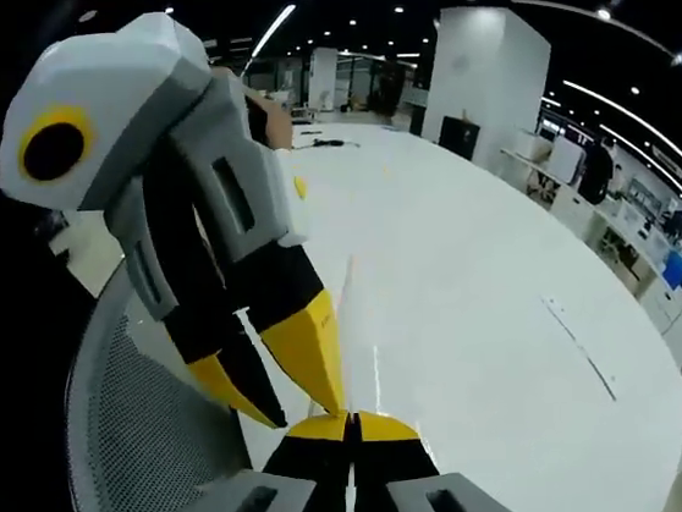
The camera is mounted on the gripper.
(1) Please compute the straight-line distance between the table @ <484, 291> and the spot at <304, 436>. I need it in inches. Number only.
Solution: 17.7
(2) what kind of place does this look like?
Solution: an open office or lab
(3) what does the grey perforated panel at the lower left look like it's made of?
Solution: metal or plastic mesh
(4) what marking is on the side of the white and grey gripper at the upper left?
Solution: it has a black oval with a yellow ring around it.
